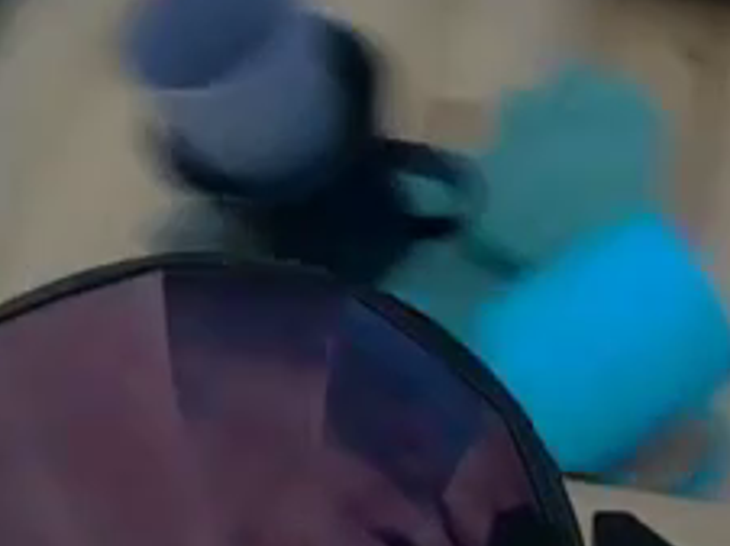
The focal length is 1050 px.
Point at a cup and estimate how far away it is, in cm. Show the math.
Position in the image: (227, 24)
Edges: (161, 117), (322, 20)
Apparent span = √((322 − 161)² + (117 − 20)²) = 188 px
Physical span ≈ 7.1 cm
Distance from the camera = focal length × physical span / apparent span = 1050 × 7.1 / 188 = 39.7 cm
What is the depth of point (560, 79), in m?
0.523
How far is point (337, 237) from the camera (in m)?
0.449
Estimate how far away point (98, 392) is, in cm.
12.0
